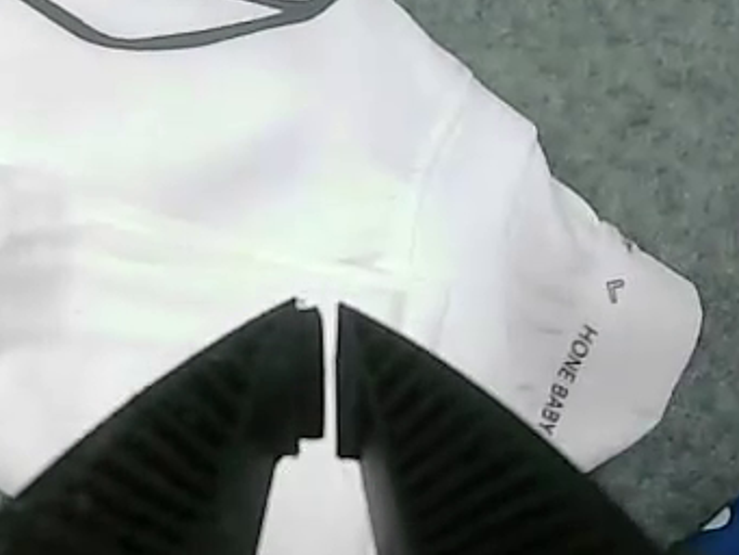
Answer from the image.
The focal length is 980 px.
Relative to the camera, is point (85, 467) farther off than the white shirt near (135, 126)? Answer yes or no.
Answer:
no
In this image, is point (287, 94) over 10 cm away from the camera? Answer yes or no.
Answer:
yes
